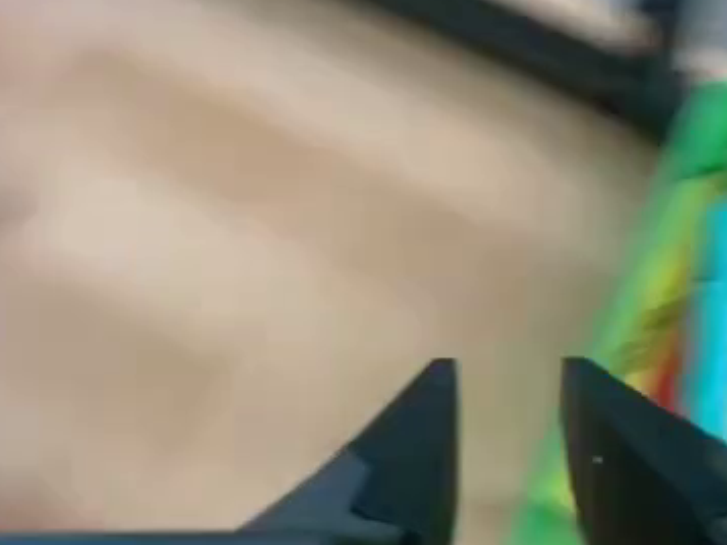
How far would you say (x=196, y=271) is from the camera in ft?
0.830

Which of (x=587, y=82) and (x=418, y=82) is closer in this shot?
(x=587, y=82)

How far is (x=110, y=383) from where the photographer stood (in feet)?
0.823

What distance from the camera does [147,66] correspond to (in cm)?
26.8

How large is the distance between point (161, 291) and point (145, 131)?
0.062 metres

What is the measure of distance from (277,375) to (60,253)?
0.305ft

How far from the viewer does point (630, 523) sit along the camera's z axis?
0.073 metres

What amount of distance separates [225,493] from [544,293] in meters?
0.133

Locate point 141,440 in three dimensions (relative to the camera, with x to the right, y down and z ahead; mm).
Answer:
(-77, 59, 246)

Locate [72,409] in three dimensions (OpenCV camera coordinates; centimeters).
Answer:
(-10.2, 4.9, 25.1)

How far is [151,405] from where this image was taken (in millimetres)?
248

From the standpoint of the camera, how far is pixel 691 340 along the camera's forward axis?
0.640 ft

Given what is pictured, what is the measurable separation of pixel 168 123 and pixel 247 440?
12.2 centimetres

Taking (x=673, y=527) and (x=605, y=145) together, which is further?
(x=605, y=145)

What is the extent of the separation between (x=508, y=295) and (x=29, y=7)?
216 millimetres

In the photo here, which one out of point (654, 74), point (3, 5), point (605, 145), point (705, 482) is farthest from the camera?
point (3, 5)

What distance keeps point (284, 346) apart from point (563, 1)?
0.168 meters

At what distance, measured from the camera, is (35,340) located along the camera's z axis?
257 millimetres

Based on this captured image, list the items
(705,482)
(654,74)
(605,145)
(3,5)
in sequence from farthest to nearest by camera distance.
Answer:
1. (3,5)
2. (605,145)
3. (654,74)
4. (705,482)

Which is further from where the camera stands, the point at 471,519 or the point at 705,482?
the point at 471,519

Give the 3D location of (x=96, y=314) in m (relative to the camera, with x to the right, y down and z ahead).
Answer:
(-0.095, 0.015, 0.255)

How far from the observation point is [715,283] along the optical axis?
7.64 inches

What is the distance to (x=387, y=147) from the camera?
0.823ft
